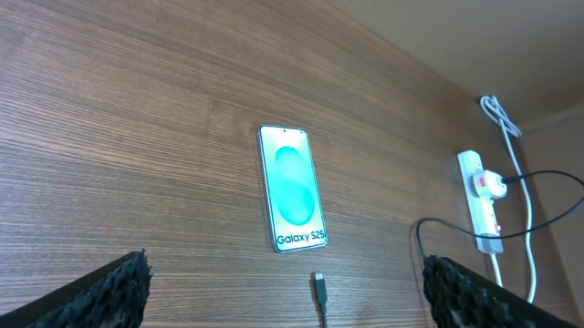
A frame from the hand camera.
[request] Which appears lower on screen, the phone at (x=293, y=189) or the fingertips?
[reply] the fingertips
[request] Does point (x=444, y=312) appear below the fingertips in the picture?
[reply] yes
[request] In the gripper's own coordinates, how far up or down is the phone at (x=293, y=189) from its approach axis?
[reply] down by 4.1 inches
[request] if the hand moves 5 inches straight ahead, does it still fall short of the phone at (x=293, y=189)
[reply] yes
